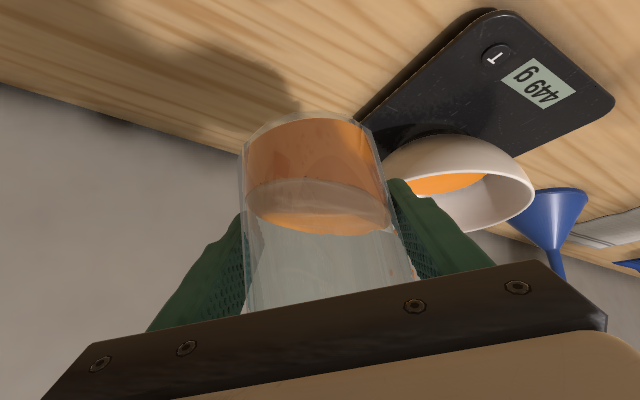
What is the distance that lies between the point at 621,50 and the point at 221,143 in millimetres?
359

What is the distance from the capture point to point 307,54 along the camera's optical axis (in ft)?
0.801

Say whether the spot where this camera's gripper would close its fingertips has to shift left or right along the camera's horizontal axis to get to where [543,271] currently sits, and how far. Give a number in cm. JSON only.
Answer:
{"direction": "right", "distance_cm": 4.6}

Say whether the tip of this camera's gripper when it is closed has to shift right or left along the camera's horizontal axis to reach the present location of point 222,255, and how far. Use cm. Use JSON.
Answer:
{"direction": "left", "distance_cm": 4.3}

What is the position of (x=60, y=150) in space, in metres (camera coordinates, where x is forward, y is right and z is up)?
(0.290, -0.238, 0.045)

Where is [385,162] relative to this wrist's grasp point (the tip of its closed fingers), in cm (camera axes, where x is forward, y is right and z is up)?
(9.3, 5.7, 4.1)

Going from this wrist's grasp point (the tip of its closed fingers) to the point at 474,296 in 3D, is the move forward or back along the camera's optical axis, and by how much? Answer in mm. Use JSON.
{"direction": "back", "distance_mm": 121}

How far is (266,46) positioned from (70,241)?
232mm

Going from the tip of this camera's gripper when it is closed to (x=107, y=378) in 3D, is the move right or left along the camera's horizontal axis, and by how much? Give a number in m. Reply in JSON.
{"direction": "left", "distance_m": 0.046}

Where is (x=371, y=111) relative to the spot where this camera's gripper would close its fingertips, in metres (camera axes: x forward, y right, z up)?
(0.116, 0.048, 0.093)

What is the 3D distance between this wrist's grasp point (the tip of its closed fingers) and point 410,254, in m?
0.065

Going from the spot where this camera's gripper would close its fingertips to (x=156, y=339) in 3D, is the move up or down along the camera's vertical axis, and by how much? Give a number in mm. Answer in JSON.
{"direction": "down", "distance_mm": 25}

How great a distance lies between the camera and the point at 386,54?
0.242 meters

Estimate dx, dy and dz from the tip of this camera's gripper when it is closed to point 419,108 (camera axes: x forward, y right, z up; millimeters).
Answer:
(84, 84, 86)

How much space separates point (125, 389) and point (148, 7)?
23.8cm

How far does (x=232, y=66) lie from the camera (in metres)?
0.257

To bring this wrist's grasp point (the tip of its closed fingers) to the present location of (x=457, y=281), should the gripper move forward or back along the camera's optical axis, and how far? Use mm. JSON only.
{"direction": "back", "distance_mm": 116}

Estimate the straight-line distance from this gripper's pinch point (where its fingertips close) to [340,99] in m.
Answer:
0.144

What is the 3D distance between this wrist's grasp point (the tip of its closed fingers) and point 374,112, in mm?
134

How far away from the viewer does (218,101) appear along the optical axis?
0.967 ft
